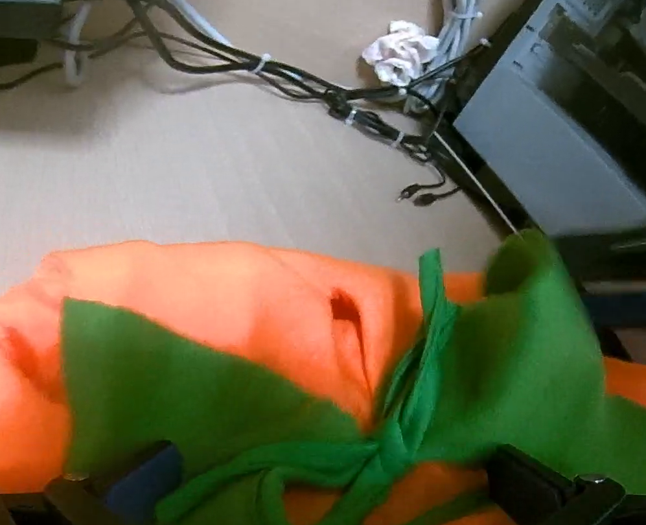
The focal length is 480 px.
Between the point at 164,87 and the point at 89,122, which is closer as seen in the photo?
the point at 89,122

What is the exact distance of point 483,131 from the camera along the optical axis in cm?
43.2

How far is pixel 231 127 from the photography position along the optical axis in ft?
1.108

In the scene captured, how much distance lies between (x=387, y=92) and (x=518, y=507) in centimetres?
42.8

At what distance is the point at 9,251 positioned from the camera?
18.2 centimetres

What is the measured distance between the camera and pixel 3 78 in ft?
0.847

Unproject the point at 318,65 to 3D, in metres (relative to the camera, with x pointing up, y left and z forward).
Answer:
(0.198, 0.005, 0.449)

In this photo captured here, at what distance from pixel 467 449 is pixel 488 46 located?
43.3 centimetres

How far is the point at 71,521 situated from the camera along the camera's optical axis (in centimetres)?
6.8

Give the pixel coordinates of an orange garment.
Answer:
(215, 305)

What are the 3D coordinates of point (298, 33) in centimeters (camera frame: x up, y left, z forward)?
(21.7, 2.3, 41.3)

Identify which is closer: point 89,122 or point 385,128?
point 89,122

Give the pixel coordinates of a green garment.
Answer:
(513, 370)

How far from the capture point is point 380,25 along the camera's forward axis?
0.438 meters

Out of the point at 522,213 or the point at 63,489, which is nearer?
the point at 63,489

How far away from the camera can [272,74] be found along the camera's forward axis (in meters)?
0.405

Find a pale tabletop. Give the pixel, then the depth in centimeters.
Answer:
(137, 175), 25.5 centimeters

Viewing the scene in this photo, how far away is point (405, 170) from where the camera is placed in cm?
42.2

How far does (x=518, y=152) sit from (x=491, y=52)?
11.3 cm
